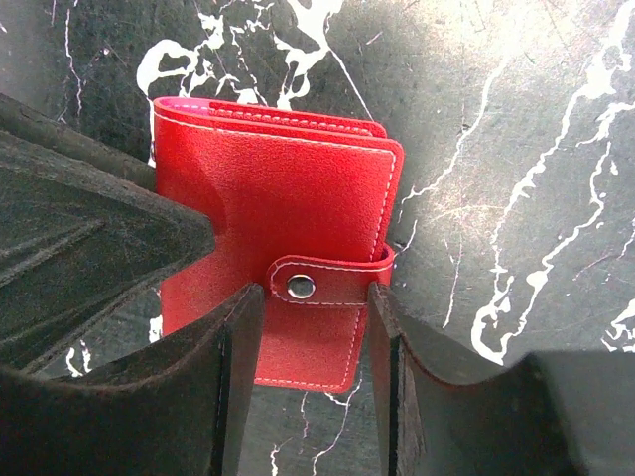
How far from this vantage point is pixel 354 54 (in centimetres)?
13.1

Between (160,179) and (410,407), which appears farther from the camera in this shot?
(160,179)

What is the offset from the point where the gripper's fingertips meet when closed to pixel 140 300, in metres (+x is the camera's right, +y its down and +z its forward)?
(-0.071, 0.007, 0.030)

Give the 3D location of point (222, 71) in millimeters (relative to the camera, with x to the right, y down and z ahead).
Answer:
(-30, -53, 138)

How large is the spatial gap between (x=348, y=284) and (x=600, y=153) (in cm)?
9.2

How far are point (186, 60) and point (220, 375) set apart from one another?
99 millimetres

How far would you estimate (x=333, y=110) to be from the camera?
139mm

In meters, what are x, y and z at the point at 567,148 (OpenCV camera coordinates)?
(0.081, -0.029, 0.135)

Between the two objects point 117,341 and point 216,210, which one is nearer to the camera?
point 216,210

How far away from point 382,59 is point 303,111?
29mm

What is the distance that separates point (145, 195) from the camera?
0.362ft

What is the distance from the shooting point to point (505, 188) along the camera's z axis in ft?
0.470

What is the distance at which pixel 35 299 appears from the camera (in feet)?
0.329

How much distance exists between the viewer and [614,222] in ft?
0.471

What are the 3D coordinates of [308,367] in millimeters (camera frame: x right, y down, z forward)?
(-3, 50, 165)

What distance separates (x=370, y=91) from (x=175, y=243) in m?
0.075

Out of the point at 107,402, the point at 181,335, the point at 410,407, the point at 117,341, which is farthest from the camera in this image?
the point at 117,341

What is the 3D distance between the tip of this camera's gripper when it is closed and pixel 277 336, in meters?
0.023

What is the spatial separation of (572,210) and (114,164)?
0.497ft

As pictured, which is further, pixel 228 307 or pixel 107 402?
pixel 228 307

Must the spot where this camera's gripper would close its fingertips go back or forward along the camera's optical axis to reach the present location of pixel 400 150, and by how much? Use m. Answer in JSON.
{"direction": "back", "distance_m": 0.021}

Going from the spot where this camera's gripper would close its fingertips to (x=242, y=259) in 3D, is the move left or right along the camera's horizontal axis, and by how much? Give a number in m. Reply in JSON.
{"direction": "left", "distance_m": 0.023}

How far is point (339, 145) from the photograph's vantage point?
0.415 ft

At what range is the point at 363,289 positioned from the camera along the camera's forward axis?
5.76 inches

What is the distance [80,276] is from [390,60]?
4.13 inches

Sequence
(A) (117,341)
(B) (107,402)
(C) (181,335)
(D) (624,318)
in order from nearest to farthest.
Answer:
(B) (107,402)
(C) (181,335)
(D) (624,318)
(A) (117,341)

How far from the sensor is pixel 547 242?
15.0 cm
